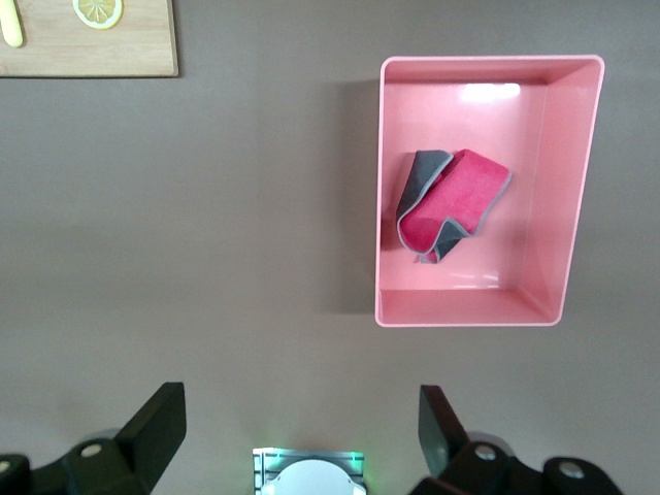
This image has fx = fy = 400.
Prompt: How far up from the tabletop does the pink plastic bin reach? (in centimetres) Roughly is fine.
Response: Approx. 9 cm.

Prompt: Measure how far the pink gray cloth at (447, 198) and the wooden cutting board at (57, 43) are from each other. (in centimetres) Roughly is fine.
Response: Approx. 54 cm.

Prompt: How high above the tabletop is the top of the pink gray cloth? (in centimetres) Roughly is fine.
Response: Approx. 6 cm.

